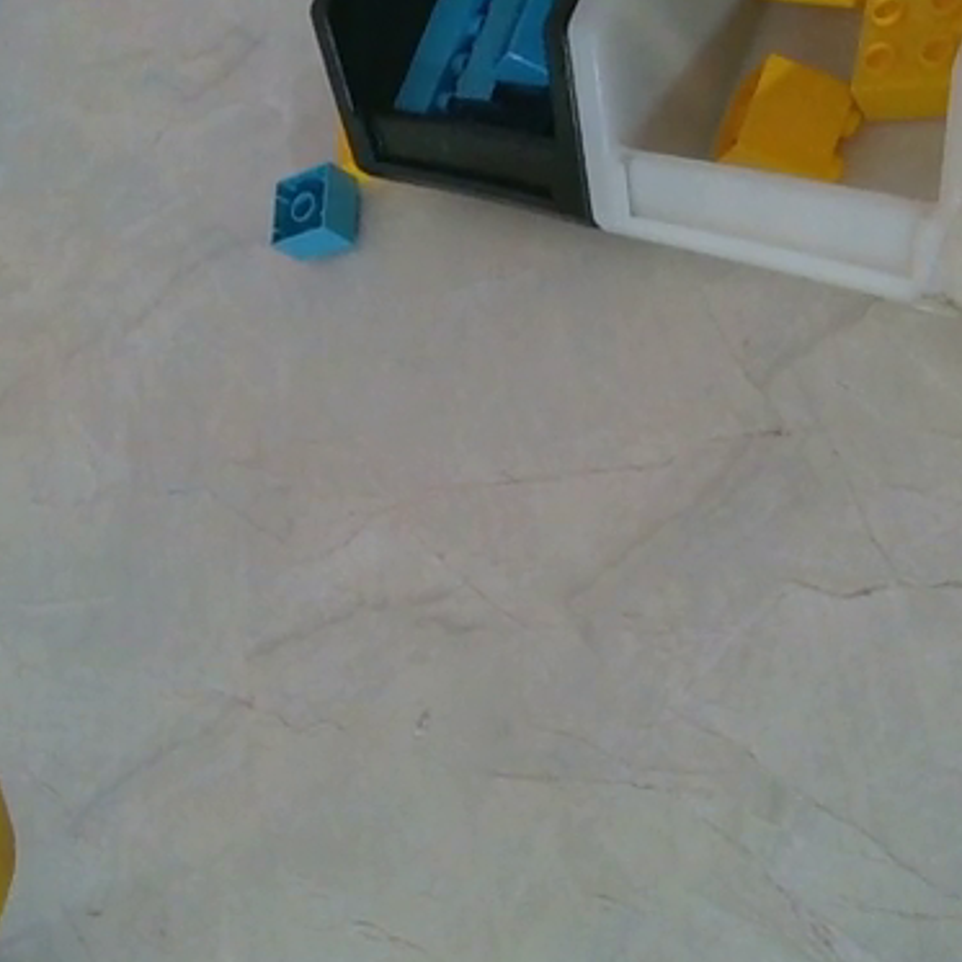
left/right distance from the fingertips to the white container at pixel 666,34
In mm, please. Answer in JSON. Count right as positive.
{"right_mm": 54}
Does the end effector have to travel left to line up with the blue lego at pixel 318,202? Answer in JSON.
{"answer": true}
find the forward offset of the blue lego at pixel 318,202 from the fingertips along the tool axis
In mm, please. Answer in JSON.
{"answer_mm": 360}
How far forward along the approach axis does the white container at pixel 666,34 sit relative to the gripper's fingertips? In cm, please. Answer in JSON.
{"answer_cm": 26.4}
